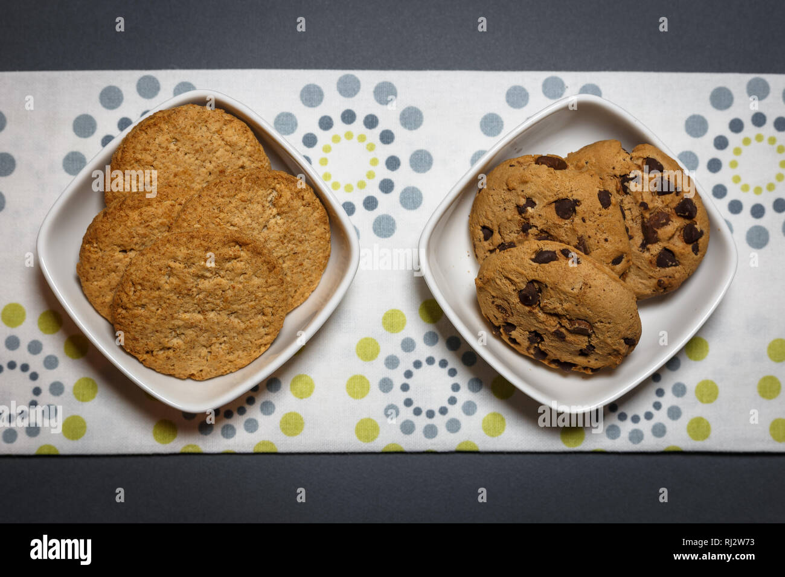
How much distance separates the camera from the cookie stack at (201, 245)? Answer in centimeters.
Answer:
25.3 cm
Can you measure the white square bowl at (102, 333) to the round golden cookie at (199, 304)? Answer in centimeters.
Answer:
4.9 cm
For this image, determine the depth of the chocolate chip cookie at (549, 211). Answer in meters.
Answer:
0.261 m
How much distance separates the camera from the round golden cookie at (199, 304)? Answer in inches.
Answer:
10.4 in
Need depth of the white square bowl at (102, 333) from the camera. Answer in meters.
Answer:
0.274 m
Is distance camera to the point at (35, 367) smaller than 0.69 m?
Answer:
yep
